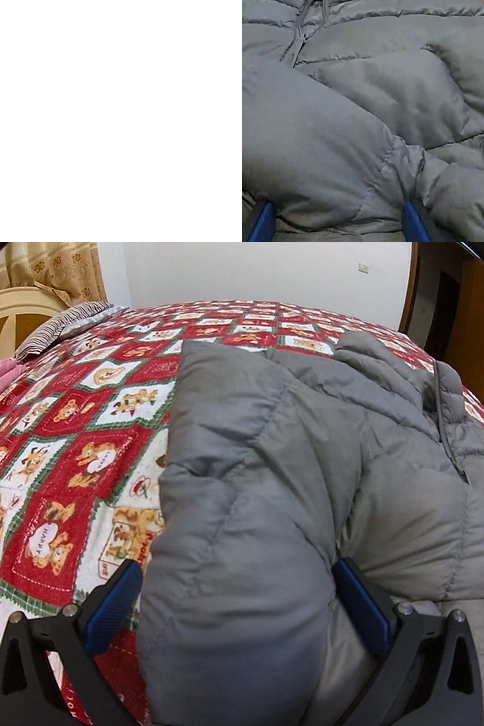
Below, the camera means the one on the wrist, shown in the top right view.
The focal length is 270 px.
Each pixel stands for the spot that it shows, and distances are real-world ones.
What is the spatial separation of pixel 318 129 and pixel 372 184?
0.107 ft

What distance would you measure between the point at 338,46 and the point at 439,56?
73 mm

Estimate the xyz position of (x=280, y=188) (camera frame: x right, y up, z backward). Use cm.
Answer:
(-3.3, -2.7, -10.2)

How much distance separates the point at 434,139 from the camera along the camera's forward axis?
0.415ft

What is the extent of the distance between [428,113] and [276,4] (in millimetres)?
208

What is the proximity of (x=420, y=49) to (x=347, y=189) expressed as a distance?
0.342 ft

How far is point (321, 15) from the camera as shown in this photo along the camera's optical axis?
0.832 feet

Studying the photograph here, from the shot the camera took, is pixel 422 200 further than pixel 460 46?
No

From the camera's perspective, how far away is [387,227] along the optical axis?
0.347 feet

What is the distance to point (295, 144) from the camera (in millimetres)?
107

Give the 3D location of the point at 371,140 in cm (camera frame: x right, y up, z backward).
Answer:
(0.4, -0.8, -11.5)

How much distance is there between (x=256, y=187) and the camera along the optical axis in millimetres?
104

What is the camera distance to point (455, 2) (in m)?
0.237

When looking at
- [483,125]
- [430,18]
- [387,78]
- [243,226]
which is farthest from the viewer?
[430,18]

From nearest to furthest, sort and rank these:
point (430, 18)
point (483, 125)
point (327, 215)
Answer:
point (327, 215) < point (483, 125) < point (430, 18)

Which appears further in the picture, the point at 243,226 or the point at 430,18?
the point at 430,18

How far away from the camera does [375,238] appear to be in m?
0.101

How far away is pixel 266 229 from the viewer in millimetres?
91

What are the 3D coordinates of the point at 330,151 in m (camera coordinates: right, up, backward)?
(-0.013, -0.013, -0.109)

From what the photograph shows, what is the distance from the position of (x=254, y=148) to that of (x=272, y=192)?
0.020 meters

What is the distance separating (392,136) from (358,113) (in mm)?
19

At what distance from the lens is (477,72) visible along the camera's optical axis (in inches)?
5.50

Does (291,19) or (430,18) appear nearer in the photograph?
(430,18)
